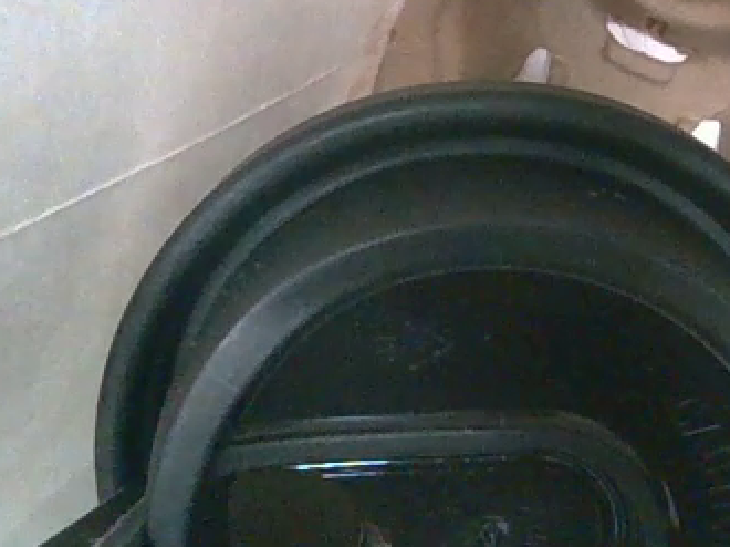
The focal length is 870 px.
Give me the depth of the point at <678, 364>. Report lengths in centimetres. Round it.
8 cm

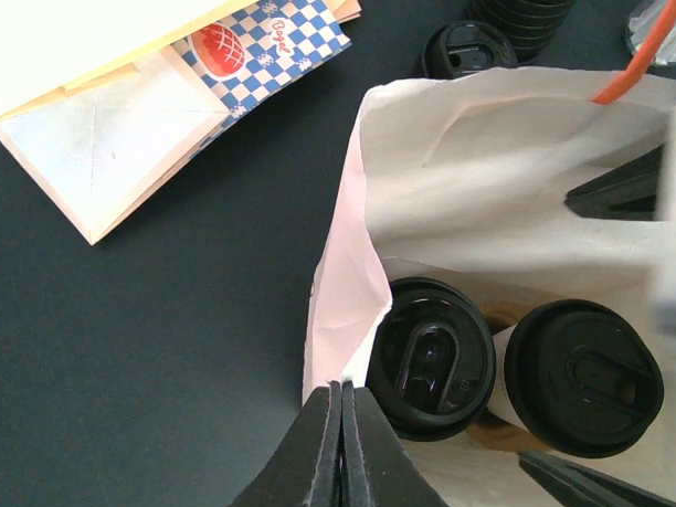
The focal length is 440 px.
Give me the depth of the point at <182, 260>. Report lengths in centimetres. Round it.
35 cm

